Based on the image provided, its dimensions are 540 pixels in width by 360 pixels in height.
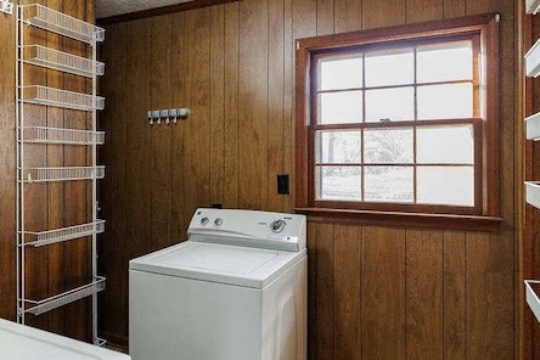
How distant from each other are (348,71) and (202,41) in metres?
1.00

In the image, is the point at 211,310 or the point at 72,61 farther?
the point at 72,61

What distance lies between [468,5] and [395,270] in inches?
56.3

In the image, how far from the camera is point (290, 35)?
99.5 inches

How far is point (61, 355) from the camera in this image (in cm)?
104

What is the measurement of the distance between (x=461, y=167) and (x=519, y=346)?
0.89m

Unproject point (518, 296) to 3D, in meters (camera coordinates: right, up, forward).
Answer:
(1.19, -0.56, 2.12)

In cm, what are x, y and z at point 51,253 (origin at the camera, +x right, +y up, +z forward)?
(-117, -39, 219)

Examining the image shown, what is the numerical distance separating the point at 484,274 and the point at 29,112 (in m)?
2.44

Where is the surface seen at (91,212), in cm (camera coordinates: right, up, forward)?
(-106, -19, 244)

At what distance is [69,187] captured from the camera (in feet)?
7.53

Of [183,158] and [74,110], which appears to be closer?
[74,110]

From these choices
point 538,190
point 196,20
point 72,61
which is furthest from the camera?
point 196,20

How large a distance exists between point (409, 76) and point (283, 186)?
3.11 ft

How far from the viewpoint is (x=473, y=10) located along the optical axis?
2.16 m

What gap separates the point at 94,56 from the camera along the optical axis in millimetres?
2367

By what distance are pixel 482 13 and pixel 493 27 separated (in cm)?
9

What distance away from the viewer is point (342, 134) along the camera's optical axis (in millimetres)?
2525

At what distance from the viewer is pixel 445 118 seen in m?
2.29

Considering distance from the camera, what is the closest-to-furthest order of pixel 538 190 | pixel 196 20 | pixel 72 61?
pixel 538 190
pixel 72 61
pixel 196 20

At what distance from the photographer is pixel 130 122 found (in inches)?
119

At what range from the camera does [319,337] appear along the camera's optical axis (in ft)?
8.19
